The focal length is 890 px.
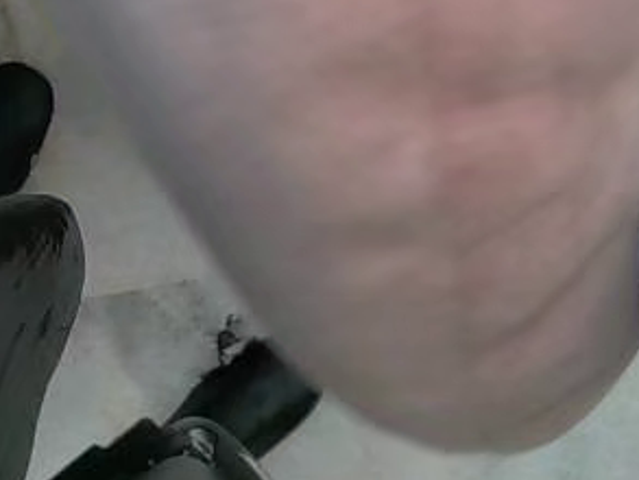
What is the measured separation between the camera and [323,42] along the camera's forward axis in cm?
6.7

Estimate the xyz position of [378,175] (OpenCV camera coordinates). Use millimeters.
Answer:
(5, -6, 75)

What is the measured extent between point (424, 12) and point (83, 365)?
649mm

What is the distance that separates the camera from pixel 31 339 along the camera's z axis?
0.086m

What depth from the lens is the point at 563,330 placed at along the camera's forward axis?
0.310 feet

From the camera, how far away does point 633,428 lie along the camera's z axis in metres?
0.629

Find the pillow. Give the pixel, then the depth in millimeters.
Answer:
(413, 27), 70 millimeters

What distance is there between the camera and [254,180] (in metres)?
0.075

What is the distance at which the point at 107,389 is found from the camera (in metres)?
0.678

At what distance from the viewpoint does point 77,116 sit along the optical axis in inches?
27.04

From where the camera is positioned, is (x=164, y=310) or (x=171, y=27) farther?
(x=164, y=310)

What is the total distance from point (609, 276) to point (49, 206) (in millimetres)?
57

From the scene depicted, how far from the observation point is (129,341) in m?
0.678

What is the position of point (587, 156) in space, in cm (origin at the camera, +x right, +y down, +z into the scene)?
(2.7, -0.9, 8.7)

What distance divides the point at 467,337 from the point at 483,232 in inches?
0.50

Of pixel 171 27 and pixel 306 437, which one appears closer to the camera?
pixel 171 27
